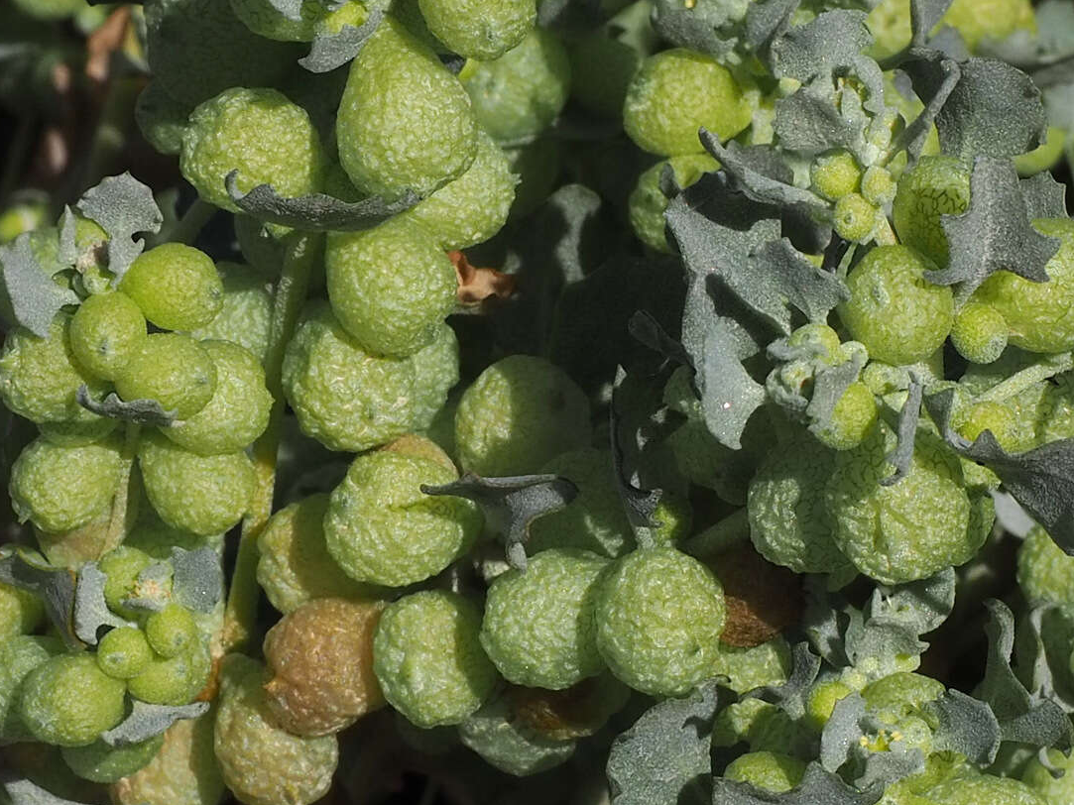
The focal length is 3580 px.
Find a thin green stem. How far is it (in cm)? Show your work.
Location: (276, 427)
Opposite edges: (227, 651), (300, 233)
Apparent size = √((300 - 227)² + (651 - 233)²) = 424 px
True size ≈ 1.8 cm
Depth = focal length × true size / apparent size = 3580 × 1.8 / 424 = 15.2 cm
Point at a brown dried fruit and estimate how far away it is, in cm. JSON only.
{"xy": [266, 747], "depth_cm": 15.2}
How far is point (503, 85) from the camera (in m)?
0.155
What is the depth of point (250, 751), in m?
0.152
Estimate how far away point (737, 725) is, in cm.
14.5
